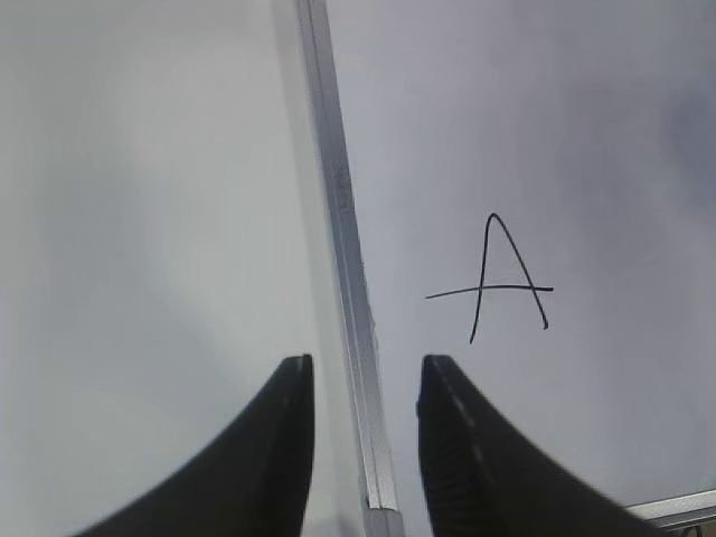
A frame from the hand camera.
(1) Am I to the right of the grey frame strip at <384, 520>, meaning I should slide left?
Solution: Nope.
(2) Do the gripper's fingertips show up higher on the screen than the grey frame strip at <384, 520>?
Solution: Yep.
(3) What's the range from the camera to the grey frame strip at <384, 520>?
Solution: 368 mm.
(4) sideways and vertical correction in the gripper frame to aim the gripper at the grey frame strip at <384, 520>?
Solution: Right by 14 mm, down by 227 mm.
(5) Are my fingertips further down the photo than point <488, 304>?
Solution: Yep.
